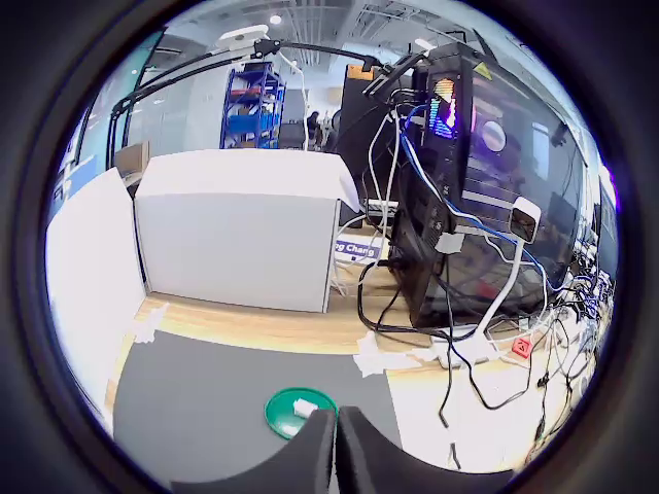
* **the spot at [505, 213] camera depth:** 14 inches.
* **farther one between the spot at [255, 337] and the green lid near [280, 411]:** The spot at [255, 337].
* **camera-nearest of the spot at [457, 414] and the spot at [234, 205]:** The spot at [457, 414].
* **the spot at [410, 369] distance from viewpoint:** 15 inches.
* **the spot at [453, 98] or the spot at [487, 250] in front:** The spot at [453, 98].
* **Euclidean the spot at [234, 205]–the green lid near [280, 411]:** 11 inches.
